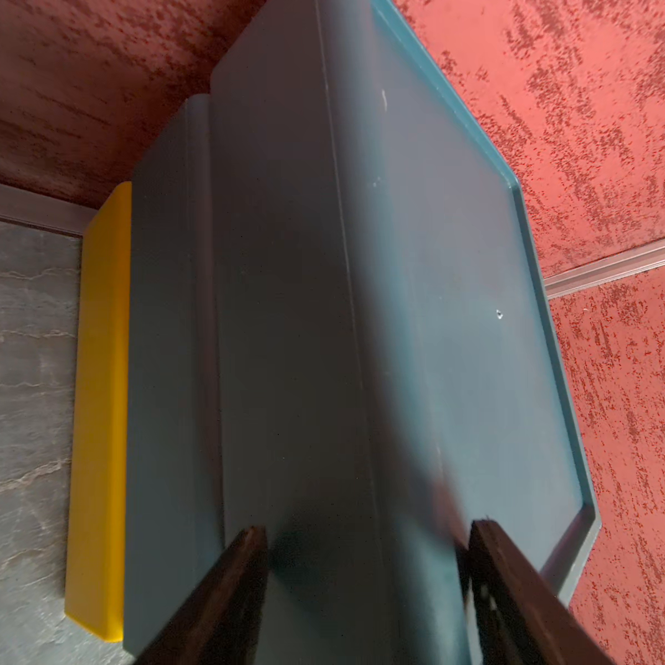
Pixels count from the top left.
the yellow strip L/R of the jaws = Left.
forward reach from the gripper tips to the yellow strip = 3.4 inches.
